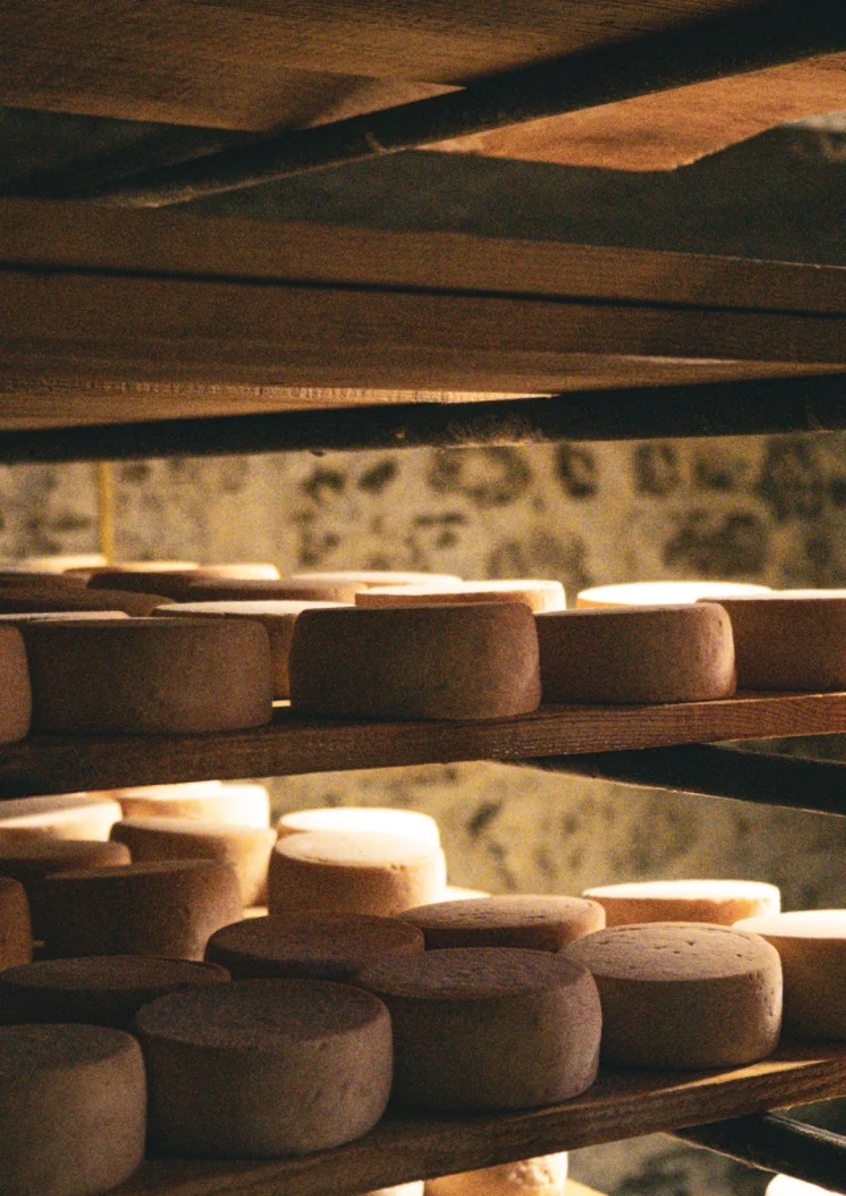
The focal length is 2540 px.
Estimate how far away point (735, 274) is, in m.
2.620
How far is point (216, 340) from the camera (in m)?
2.378
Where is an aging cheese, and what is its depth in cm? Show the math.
Position in the image: (265, 1068)
Endpoints: (148, 1076), (389, 1057)
Span in the image = √((389 - 148)² + (1076 - 1057)²) = 242 px
Physical span ≈ 24.5 cm
Distance from the camera = focal length × physical span / span in the image = 2540 × 24.5 / 242 = 257.1 cm
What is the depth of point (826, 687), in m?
3.114
